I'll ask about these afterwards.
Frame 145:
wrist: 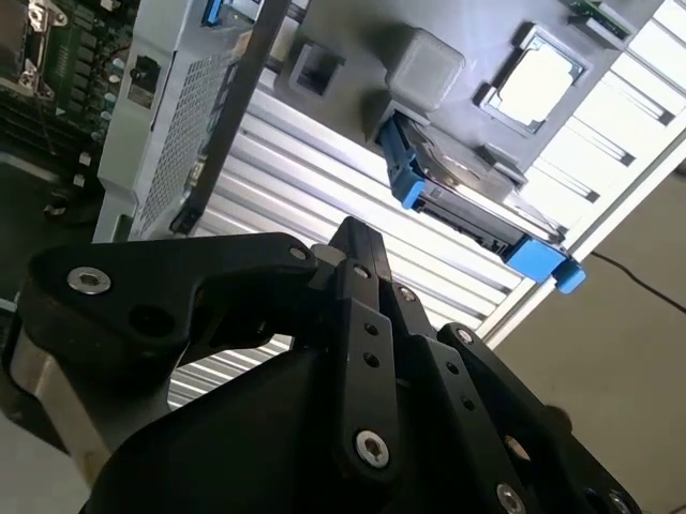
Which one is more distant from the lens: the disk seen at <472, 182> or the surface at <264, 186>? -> surface at <264, 186>
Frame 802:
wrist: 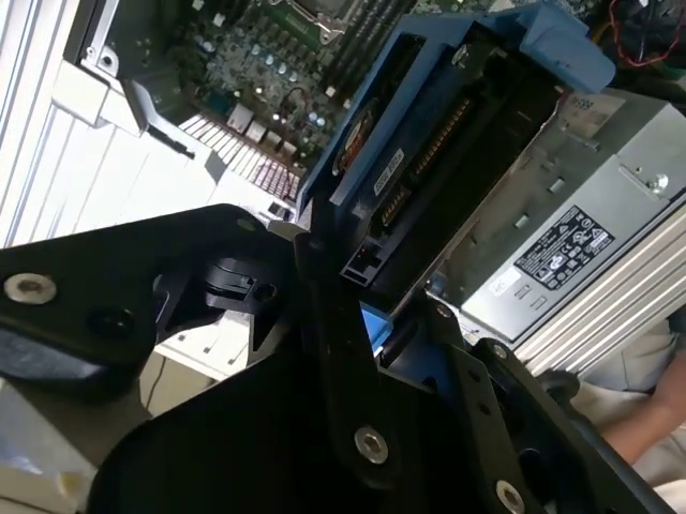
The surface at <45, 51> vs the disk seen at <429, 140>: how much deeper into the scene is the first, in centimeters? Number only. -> 31.1
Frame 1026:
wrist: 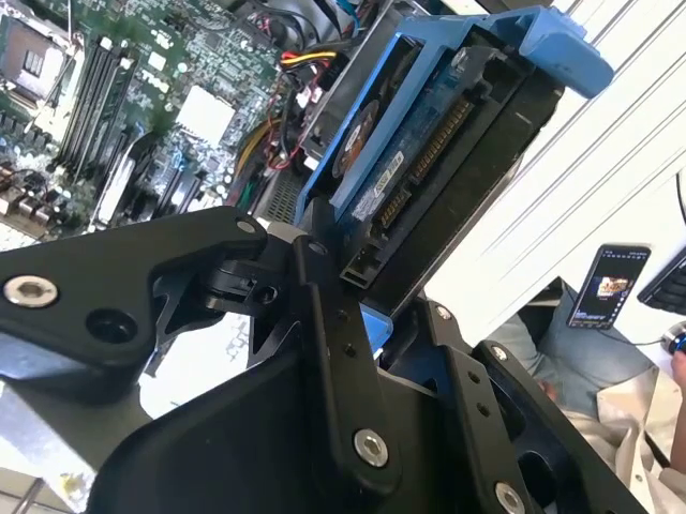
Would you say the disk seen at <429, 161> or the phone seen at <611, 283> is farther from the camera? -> phone
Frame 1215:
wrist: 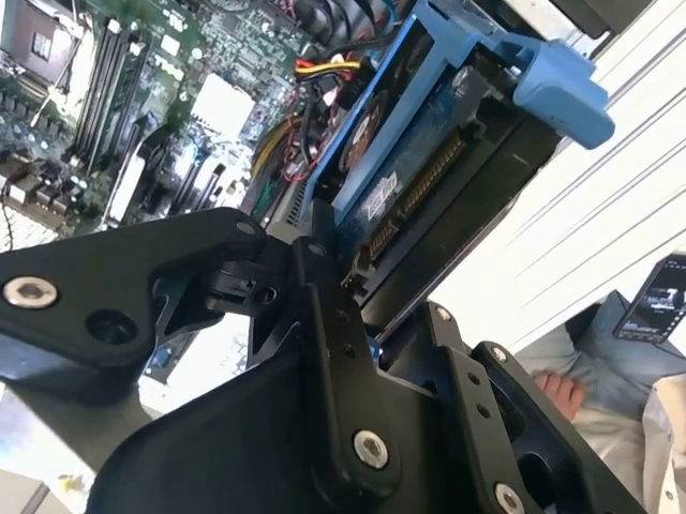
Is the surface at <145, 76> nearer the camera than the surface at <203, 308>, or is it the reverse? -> surface at <203, 308>
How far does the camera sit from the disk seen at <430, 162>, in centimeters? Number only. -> 10.6
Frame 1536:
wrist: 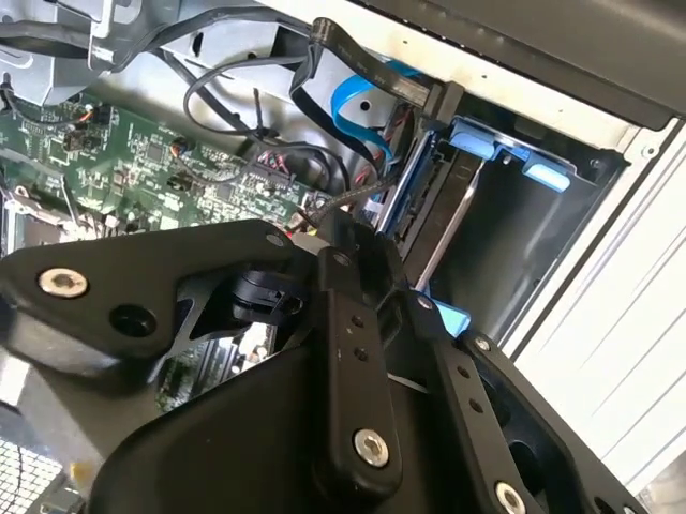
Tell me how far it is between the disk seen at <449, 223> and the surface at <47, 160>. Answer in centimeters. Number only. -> 32.6
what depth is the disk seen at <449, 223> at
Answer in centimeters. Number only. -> 17.9
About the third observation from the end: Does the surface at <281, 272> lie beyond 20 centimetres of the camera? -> No.
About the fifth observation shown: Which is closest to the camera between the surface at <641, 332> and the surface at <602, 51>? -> surface at <602, 51>
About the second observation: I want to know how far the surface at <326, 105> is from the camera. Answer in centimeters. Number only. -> 42.1
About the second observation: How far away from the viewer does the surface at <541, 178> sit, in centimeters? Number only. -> 36.0
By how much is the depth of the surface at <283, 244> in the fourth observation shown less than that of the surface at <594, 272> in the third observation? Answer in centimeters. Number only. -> 53.7
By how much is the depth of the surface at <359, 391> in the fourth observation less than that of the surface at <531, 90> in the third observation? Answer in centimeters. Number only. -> 2.1
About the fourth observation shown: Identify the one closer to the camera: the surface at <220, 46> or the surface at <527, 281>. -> surface at <220, 46>
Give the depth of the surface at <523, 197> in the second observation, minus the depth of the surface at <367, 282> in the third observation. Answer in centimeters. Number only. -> 25.9
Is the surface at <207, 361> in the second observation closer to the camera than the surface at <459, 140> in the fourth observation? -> No.
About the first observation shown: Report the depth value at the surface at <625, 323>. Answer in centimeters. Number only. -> 150.4
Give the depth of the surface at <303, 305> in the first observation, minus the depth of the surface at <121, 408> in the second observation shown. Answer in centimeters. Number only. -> 3.9
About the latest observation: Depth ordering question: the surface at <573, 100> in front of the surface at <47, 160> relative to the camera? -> Yes.
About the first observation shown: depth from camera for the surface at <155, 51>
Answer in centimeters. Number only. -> 16.4
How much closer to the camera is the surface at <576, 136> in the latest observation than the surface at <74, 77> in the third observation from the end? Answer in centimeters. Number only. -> 25.9
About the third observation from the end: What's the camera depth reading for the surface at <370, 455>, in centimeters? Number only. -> 6.4
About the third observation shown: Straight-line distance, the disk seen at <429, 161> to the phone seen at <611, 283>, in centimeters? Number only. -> 69.2
